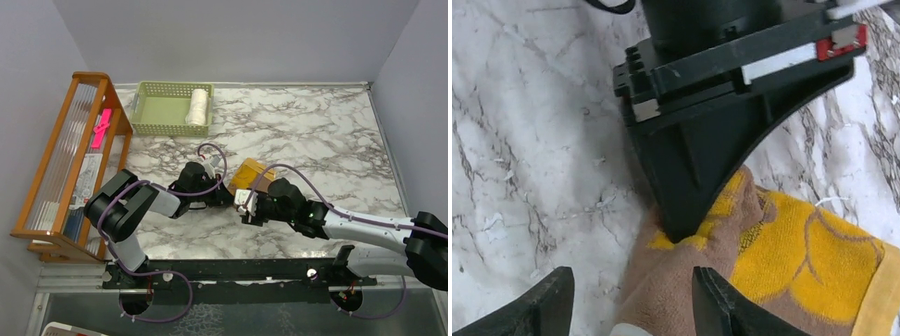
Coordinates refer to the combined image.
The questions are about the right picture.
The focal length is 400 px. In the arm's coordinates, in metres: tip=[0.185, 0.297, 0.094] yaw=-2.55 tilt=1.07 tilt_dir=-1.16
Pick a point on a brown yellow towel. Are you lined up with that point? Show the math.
Brown yellow towel: pixel (673, 296)
Spot straight below the gripper: (592, 280)
Error right in the picture ≈ 0.029 m
Error up in the picture ≈ -0.009 m
Picture right, in the arm's axes = (cos(yaw), sin(yaw)) = (cos(-2.55), sin(-2.55)) = (-0.830, -0.558)
Picture up, in the arm's axes = (-sin(yaw), cos(yaw)) = (0.558, -0.830)
Move = error right · picture right + error up · picture up = 0.029 · (-0.830, -0.558) + (-0.009) · (0.558, -0.830) = (-0.029, -0.009) m
Target = tip + move = (0.185, 0.297) + (-0.029, -0.009) = (0.156, 0.288) m
Length of the move = √((-0.029)² + (-0.009)²) = 0.030 m
Lined up (within 0.02 m)? 0.030 ≥ 0.02, so no
